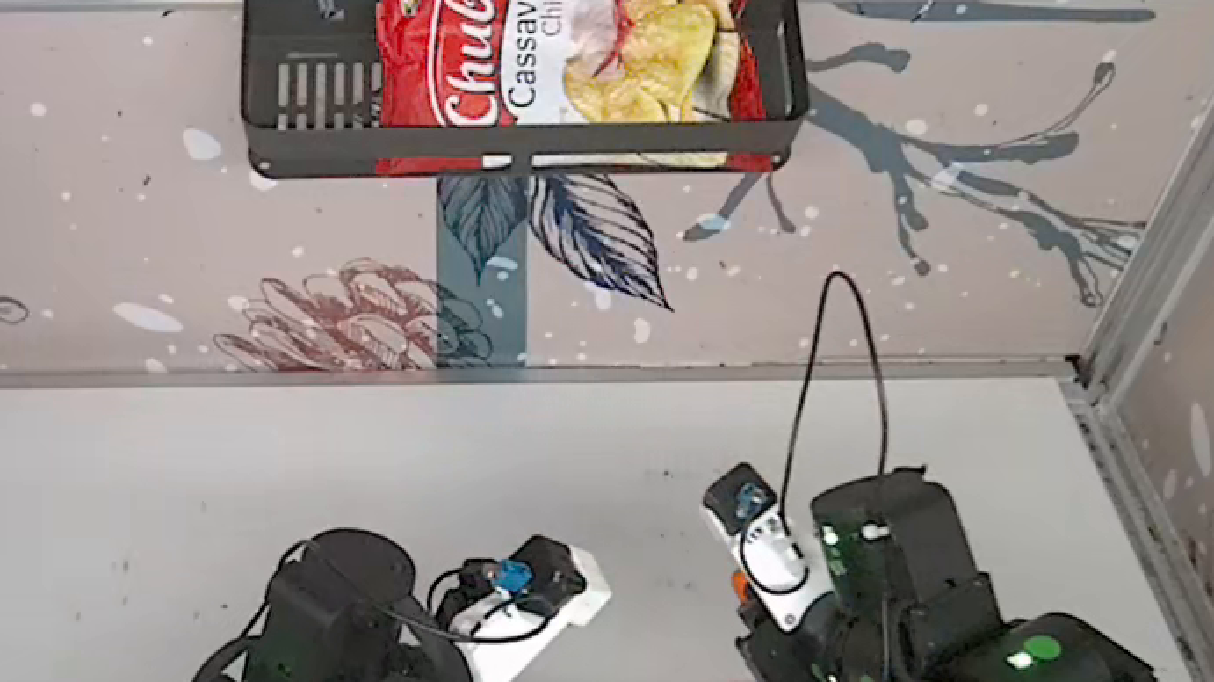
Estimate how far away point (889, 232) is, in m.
1.169
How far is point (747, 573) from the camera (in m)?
0.709
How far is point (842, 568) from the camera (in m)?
0.641
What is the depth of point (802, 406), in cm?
69.9
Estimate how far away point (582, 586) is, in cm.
64.5
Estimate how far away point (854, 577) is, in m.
0.637
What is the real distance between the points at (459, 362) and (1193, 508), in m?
0.679
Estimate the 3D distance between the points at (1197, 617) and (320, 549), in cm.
88.0
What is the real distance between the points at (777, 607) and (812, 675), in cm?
4.3
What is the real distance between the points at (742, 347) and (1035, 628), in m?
0.693
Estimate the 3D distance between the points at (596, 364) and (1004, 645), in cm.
70.4
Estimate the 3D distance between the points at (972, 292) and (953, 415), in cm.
11.8
